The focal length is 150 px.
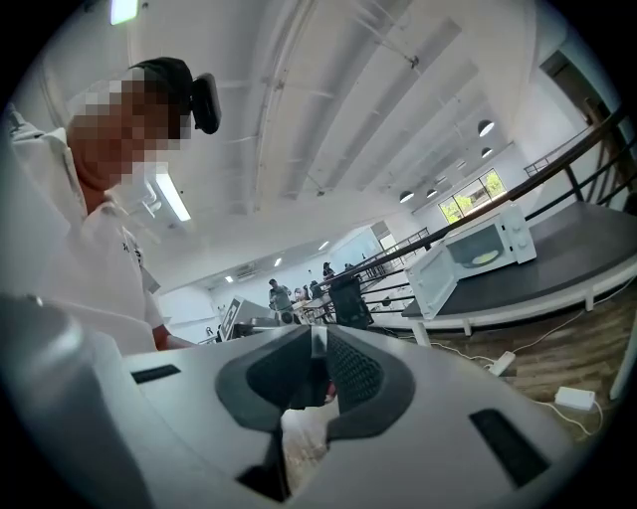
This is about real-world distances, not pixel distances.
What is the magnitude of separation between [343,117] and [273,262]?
4663 mm

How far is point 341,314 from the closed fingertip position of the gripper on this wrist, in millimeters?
2181

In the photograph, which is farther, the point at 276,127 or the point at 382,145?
the point at 382,145

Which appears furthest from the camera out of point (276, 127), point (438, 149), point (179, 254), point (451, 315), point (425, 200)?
point (425, 200)

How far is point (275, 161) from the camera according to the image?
2.739 m

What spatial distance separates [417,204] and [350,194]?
10.784 feet

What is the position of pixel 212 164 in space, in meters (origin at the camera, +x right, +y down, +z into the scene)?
(-1.781, -1.539, 2.049)

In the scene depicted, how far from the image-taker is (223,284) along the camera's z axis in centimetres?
505.1

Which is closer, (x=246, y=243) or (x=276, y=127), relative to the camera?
(x=276, y=127)

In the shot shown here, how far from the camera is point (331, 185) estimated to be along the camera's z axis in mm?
4342

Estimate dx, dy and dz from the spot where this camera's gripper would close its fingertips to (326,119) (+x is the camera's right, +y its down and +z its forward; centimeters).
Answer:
(19.5, -257.6, 215.9)

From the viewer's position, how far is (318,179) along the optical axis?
3.923 m

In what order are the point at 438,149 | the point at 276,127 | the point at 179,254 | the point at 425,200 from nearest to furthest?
the point at 276,127 < the point at 179,254 < the point at 438,149 < the point at 425,200

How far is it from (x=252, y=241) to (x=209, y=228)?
1.184 metres

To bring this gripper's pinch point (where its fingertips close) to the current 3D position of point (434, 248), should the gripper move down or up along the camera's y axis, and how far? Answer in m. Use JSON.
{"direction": "up", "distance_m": 0.085}

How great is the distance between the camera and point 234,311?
184 mm

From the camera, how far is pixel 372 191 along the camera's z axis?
520.8cm

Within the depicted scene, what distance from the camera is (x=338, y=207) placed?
459.5 centimetres

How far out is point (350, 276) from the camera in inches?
87.55

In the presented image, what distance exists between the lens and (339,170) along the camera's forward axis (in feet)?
12.664

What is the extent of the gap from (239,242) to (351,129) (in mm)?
3720

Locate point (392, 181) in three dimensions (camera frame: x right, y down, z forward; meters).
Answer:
(2.843, -2.748, 4.999)

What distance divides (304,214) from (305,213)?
45mm

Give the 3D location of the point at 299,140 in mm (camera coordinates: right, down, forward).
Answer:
(-347, -2227, 2530)

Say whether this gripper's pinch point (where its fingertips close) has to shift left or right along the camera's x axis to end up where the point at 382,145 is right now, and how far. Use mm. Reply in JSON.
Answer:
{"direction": "right", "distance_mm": 1781}

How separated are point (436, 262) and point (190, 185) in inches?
138.35

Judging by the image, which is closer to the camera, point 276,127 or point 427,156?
point 276,127
